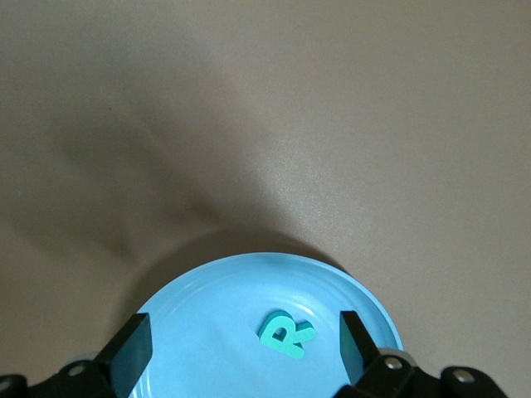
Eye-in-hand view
The blue plate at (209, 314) has a depth from the camera of 21.6cm.
I need to move sideways to line up with the blue plate, and the move is 2.8cm left.
